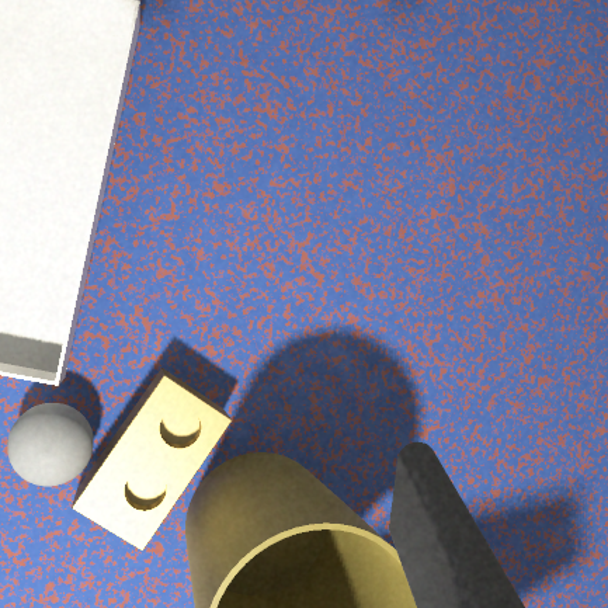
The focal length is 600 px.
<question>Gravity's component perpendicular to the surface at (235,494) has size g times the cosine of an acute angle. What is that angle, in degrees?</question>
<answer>88</answer>
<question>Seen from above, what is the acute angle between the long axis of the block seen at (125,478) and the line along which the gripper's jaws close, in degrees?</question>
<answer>57</answer>
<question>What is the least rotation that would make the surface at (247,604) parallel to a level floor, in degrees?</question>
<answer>88</answer>
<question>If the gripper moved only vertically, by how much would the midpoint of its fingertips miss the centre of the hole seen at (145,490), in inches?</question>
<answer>3</answer>
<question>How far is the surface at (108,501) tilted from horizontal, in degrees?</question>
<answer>0</answer>
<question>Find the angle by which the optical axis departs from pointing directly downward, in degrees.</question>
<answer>16</answer>
